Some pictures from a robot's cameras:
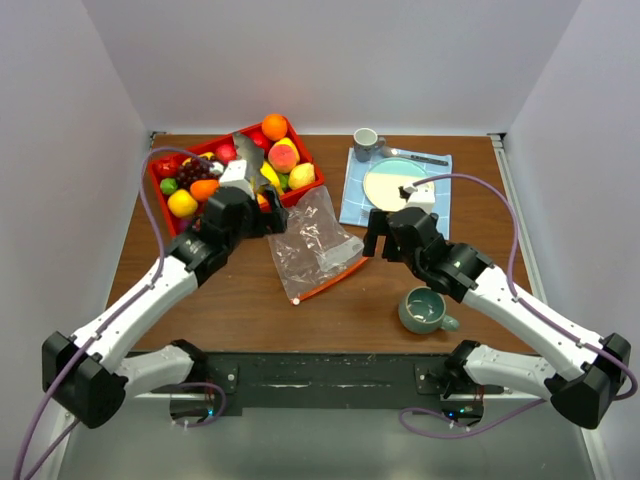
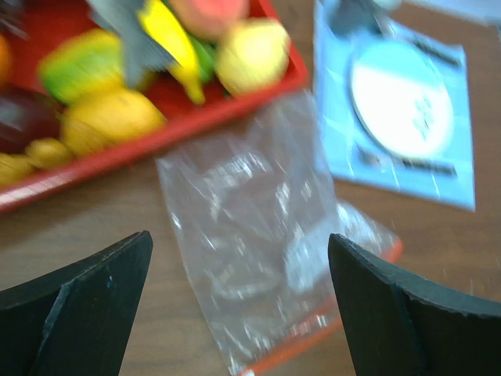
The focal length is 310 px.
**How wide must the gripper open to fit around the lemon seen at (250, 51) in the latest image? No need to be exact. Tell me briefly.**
About 0.09 metres across.

